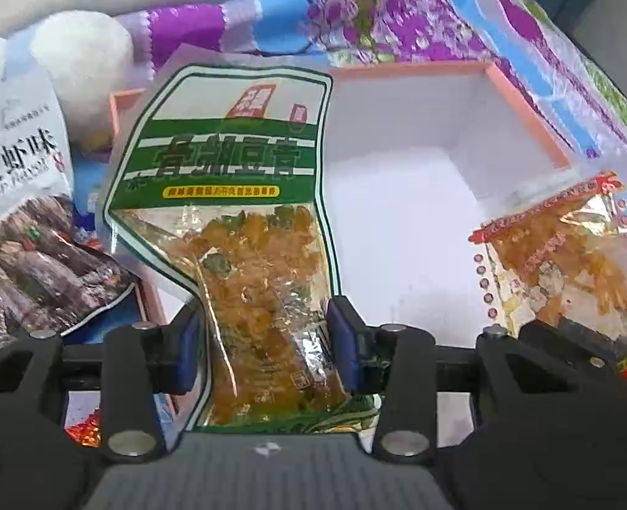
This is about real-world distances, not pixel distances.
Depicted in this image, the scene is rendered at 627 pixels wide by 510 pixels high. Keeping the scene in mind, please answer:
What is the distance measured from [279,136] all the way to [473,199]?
0.352 meters

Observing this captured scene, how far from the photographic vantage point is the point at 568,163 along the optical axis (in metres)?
0.345

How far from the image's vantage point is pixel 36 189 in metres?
0.269

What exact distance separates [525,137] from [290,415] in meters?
0.350

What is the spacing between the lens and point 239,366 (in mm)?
129

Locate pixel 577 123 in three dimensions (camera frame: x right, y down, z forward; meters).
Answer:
(0.405, -0.183, 0.595)

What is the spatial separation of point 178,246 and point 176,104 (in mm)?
46

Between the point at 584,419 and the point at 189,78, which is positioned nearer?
the point at 584,419

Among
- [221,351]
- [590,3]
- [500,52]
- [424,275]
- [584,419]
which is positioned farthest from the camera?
[590,3]

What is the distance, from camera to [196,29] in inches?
15.74

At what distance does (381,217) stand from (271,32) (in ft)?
0.755

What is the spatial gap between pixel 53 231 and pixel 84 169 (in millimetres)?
98

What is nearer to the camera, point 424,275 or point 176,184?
point 176,184

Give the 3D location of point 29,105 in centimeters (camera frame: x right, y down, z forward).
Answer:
(-20.1, -10.2, 27.0)

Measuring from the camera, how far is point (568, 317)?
202 millimetres

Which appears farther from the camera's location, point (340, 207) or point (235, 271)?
point (340, 207)

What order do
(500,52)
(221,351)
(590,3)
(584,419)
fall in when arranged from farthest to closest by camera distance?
(590,3)
(500,52)
(221,351)
(584,419)

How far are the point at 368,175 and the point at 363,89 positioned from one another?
98 mm

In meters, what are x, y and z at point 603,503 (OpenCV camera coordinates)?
(0.038, 0.033, 0.045)

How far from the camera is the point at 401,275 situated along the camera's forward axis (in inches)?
15.33

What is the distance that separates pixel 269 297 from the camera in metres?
0.138

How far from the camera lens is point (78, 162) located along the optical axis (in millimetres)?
342

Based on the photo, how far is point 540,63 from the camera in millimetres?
651
